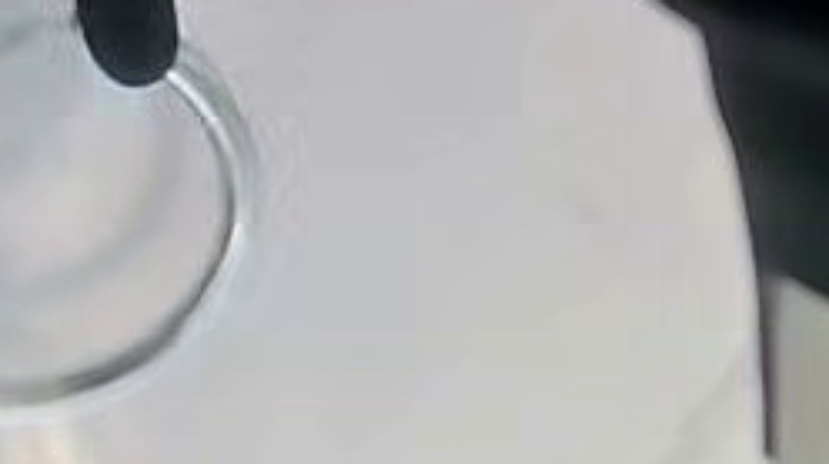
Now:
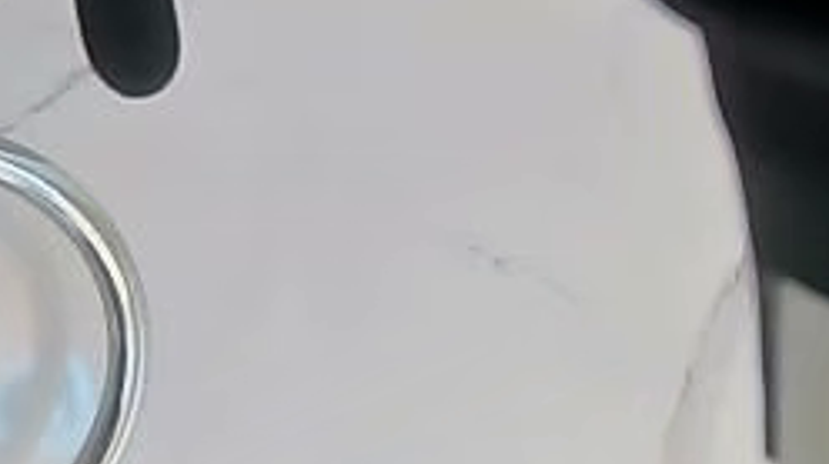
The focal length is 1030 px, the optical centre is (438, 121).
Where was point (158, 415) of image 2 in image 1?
[239, 276]
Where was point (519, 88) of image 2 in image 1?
[666, 60]
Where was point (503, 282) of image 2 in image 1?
[586, 240]
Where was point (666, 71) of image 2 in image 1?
hidden
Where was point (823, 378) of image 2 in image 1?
on the gripper
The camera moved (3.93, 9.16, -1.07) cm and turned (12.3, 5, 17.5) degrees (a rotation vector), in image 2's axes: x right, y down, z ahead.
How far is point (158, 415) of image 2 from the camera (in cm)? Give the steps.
Match in image 1: (239, 276)
Lens distortion: small
With the camera's turn undone = (239, 276) rotated by (-12.3, -5, -17.5) degrees = (225, 589)
Shift in y = 589 - 415 = 174 px
Pixels from centre = 589 - 121 = 468 px
Depth = (focal length × move down - pixels from centre × move ahead) / shift = (1030 × 9.16 - 468 × (-1.07)) / 174 = (9434.8 - (-500.76)) / 174 = 9935.56 / 174 = 57.1 cm
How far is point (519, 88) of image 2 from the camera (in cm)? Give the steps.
Match in image 1: (666, 60)
Lens distortion: small
With the camera's turn undone = (666, 60) rotated by (-12.3, -5, -17.5) degrees = (580, 226)
Shift in y = 226 - 88 = 138 px
Pixels from centre = 226 - 121 = 105 px
Depth = (focal length × move down - pixels from centre × move ahead) / shift = (1030 × 9.16 - 105 × (-1.07)) / 138 = (9434.8 - (-112.35)) / 138 = 9547.15 / 138 = 69.2 cm
